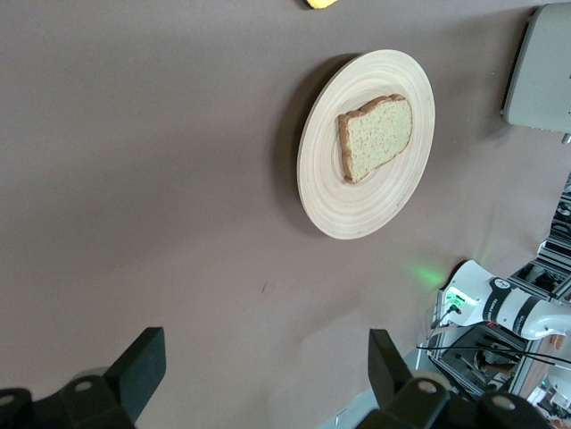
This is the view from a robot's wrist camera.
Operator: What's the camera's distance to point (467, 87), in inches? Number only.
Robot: 27.9
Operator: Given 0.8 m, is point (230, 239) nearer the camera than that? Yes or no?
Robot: yes
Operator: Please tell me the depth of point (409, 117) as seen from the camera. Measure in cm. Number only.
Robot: 57.2
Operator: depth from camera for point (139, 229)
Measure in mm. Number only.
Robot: 417
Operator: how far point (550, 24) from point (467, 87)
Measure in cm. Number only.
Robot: 20.7
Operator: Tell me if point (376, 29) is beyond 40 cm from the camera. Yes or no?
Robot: yes
